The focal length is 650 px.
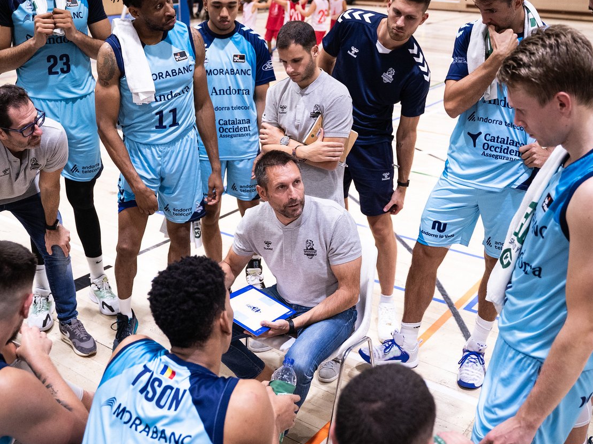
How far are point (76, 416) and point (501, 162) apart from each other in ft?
8.51

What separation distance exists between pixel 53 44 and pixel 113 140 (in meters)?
0.98

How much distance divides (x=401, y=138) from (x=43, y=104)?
2.53 meters

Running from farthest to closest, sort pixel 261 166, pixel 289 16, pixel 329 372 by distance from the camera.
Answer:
pixel 289 16 > pixel 329 372 > pixel 261 166

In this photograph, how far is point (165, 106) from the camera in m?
4.20

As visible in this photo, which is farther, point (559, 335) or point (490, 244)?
point (490, 244)

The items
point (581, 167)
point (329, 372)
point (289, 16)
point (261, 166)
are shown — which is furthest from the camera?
point (289, 16)

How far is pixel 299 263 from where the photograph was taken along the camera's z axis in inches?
137

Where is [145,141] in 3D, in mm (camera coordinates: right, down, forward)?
(-996, -531, 4219)

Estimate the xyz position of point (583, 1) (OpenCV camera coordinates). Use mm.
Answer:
(9321, -7179, 21346)

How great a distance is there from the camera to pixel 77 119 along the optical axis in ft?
15.0

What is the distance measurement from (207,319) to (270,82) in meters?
3.04

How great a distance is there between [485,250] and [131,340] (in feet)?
7.99

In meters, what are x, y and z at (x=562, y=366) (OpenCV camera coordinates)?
(0.79, 0.43, 1.97)

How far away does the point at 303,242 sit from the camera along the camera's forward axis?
344 cm

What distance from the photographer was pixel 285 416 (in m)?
2.50

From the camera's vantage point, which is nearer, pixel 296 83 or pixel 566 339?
pixel 566 339

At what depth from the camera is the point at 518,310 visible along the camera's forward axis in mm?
2197

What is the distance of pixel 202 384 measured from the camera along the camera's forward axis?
1.98m

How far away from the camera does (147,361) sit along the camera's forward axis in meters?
2.07

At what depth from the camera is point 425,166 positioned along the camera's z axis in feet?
26.0

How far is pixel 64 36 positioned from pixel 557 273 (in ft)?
12.2

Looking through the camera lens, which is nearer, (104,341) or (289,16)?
(104,341)
